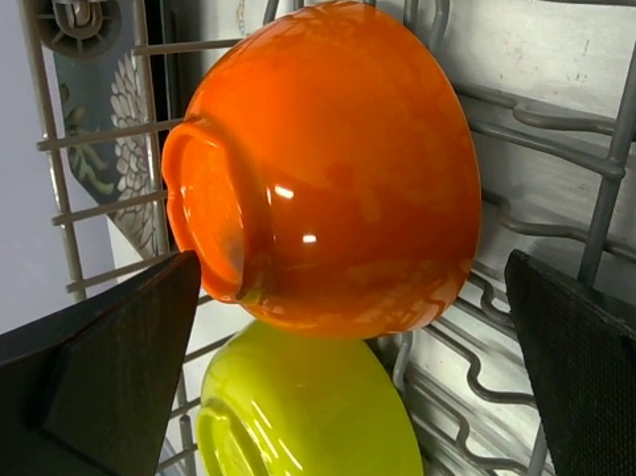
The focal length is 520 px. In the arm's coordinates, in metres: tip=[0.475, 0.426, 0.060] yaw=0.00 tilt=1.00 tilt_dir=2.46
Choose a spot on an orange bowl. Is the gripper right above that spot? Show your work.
Orange bowl: at (319, 163)
Spot straight below the gripper: (349, 243)
Error right in the image: about 0.005 m (measured in the arm's xy plane; from this camera angle, the point appears left of the landing spot)
Error up in the image: about 0.027 m
Image right, in the arm's axes = (cos(yaw), sin(yaw)) = (cos(0.00), sin(0.00)) = (1.000, 0.000)
Image up, in the arm's axes = (-sin(yaw), cos(yaw)) = (0.000, 1.000)
Move = error right * image right + error up * image up = 0.005 * (1.000, 0.000) + 0.027 * (0.000, 1.000) = (0.005, 0.027) m
Goal = tip + move = (0.475, 0.426) + (0.005, 0.027) = (0.480, 0.453) m
Distance to move = sqrt(0.005^2 + 0.027^2) = 0.027 m
Lined up (within 0.02 m)? 0.027 >= 0.02, so no
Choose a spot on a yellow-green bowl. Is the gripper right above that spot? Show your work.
Yellow-green bowl: at (304, 414)
Spot straight below the gripper: (349, 243)
Error right in the image: about -0.021 m
Error up in the image: about -0.074 m
Image right, in the arm's axes = (cos(yaw), sin(yaw)) = (cos(0.00), sin(0.00)) = (1.000, 0.000)
Image up, in the arm's axes = (-sin(yaw), cos(yaw)) = (0.000, 1.000)
Move = error right * image right + error up * image up = -0.021 * (1.000, 0.000) + (-0.074) * (0.000, 1.000) = (-0.021, -0.074) m
Goal = tip + move = (0.475, 0.426) + (-0.021, -0.074) = (0.454, 0.352) m
Distance to move = sqrt((-0.021)^2 + (-0.074)^2) = 0.077 m
Lined up (within 0.02 m)? 0.077 >= 0.02, so no
